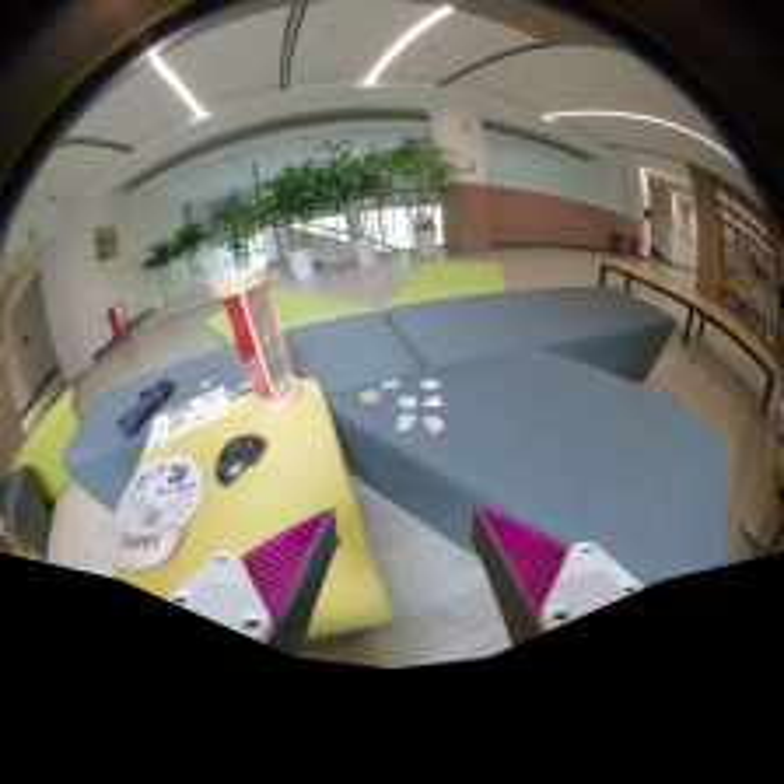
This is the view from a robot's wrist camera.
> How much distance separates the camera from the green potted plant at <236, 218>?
Approx. 4891 mm
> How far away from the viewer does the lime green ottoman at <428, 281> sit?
Approx. 1372 mm
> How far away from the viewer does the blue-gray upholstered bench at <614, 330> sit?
Approx. 815 mm
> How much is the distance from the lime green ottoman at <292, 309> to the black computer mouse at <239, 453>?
Approx. 931 mm
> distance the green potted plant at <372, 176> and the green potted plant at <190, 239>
Approx. 4125 mm
